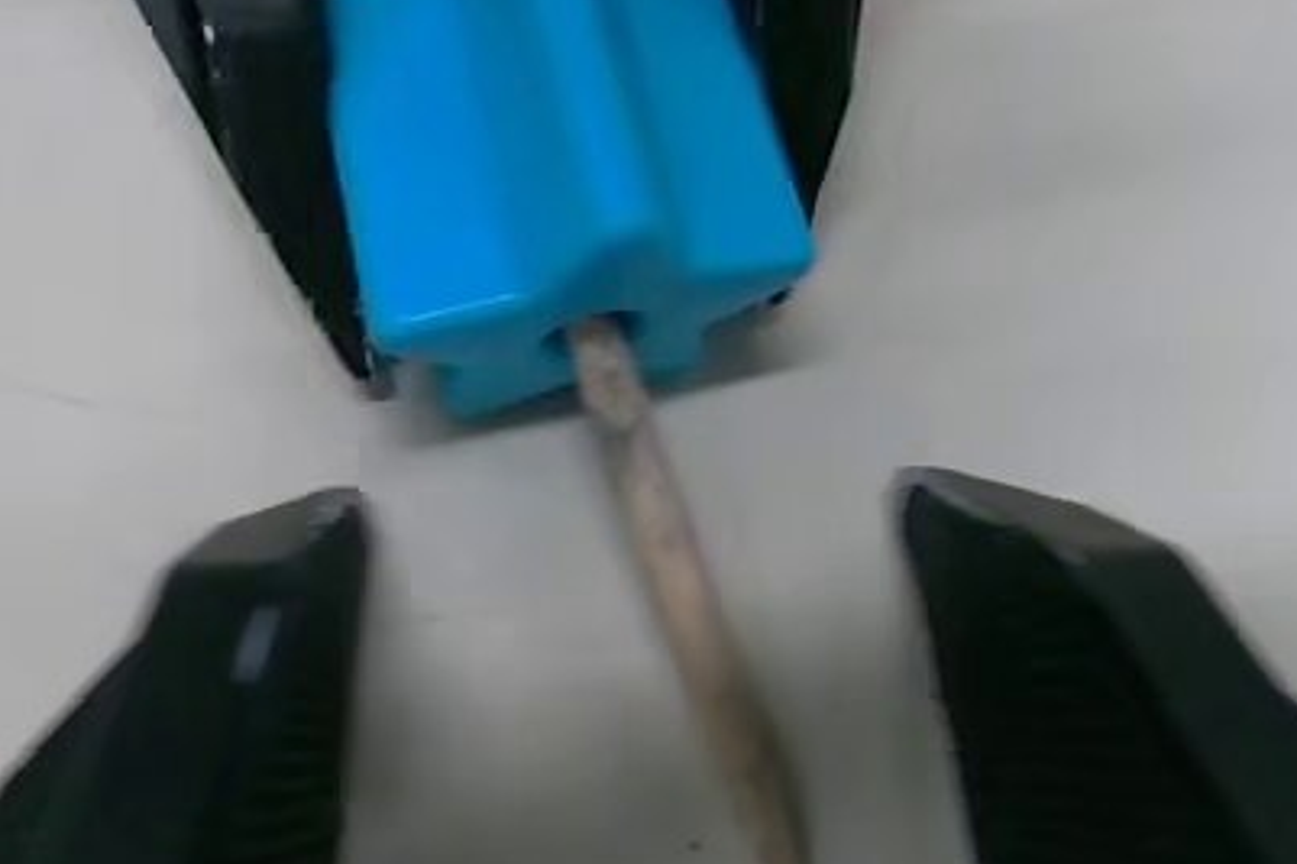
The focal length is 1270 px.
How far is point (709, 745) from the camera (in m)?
0.10
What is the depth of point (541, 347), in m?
0.09
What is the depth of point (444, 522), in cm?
10.5
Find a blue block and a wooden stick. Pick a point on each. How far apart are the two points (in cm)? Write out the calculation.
Blue block: at (561, 150), depth ~ 8.4 cm
Wooden stick: at (612, 389), depth ~ 9.6 cm
Offset in the image plane ~ 1.6 cm
Depth offset = 9.6 - 8.4 = 1.2 cm
Straight-line distance = sqrt(offset in the image plane**2 + depth offset**2) = sqrt(1.6**2 + 1.2**2) = 2.0 cm
